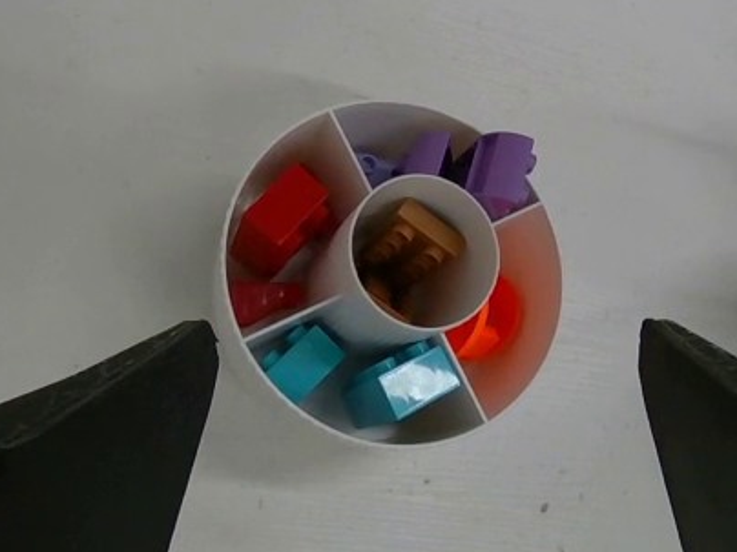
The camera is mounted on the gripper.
1. At what distance from the camera does the spot at <679, 255> appear (inches)?
Around 17.7 inches
2. Estimate the distance that separates the spot at <75, 93> and the spot at <679, 255>. Measure in inches.
Around 14.5 inches
3. How much distance separates the camera from the spot at <706, 88> (inches)?
Around 19.3 inches
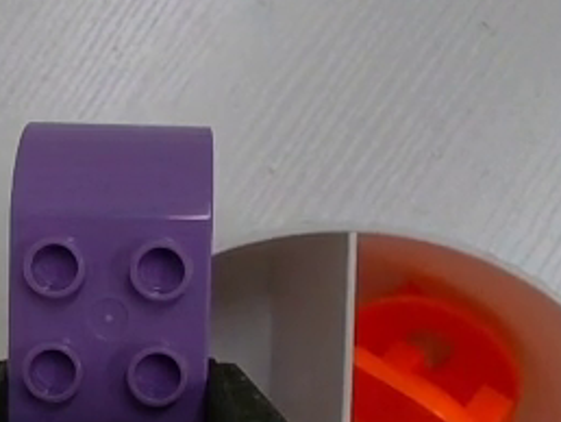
4. At what distance from the camera does the spot at <31, 399> appear (inches)?
Around 5.2 inches
5. Estimate the distance that separates the spot at <1, 101> and the spot at <501, 138>. Measure in inches.
Around 6.0 inches
6. How much distance separates the camera from the spot at <422, 120> (inches)?
Around 10.8 inches
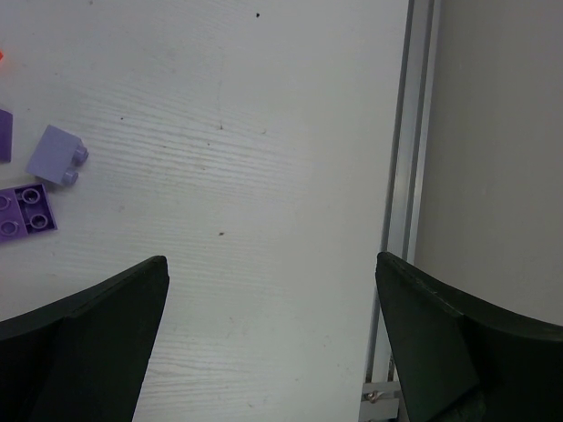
7. At what distance from the camera does the spot at <36, 384> appear (inches)?
Around 2.8 inches
8. Estimate the distance that separates the spot at <119, 405> and the spot at <410, 416>. Measure in inches.
Around 3.4 inches
9. How much distance separates the camera from the spot at <294, 267> (inches)?
Around 12.6 inches
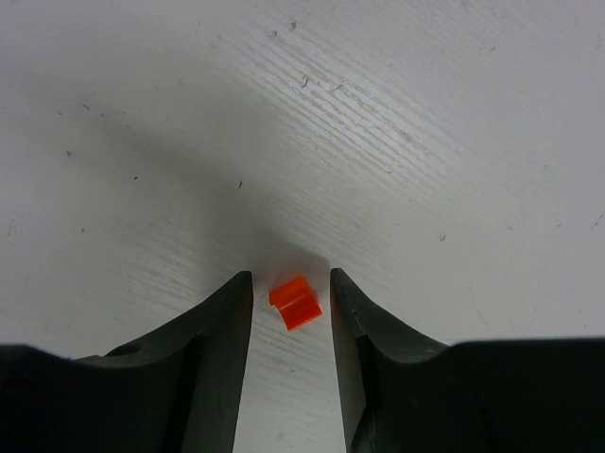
10. At what distance from the camera does the spot at <111, 161> appear (inches)?
Around 5.2 inches
11. Estimate the distance that separates the spot at <111, 161> and the spot at <319, 352>. Measure in inches.
Around 4.5 inches
12. How much distance separates the camera from the spot at <319, 352> (inches)?
Around 6.5 inches
